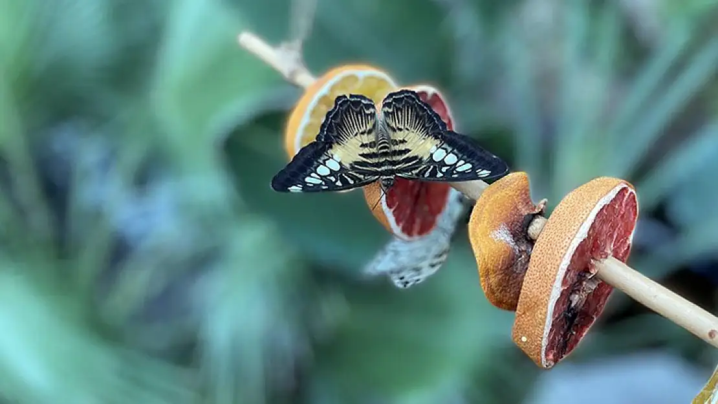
A ruler laid along the grapefruit slice at pixel column 572, row 267 would read about 6.7cm.
The orange citrus slice at pixel column 412, row 196 and the butterfly at pixel column 385, row 148 sit about 4.4cm from each other.
The estimate for the length of the dried orange peel at pixel column 503, row 238 is 4.7cm.
The estimated length of the butterfly at pixel column 385, row 148 is 8.2cm.
